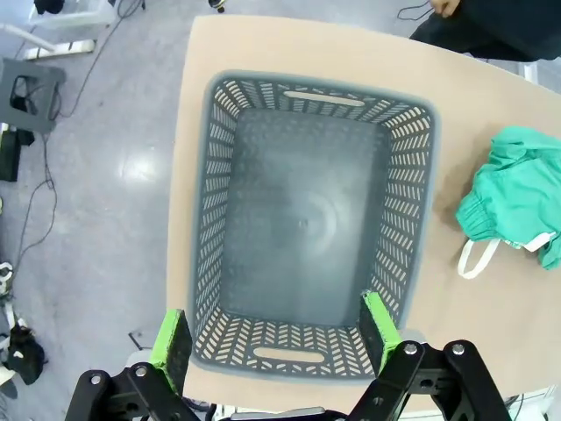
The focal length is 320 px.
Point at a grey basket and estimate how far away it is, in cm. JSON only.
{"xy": [312, 206], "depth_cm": 40.4}
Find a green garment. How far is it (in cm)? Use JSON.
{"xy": [513, 202], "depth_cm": 31.3}
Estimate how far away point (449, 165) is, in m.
0.394
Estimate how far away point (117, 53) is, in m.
1.203
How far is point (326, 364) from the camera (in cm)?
33.2
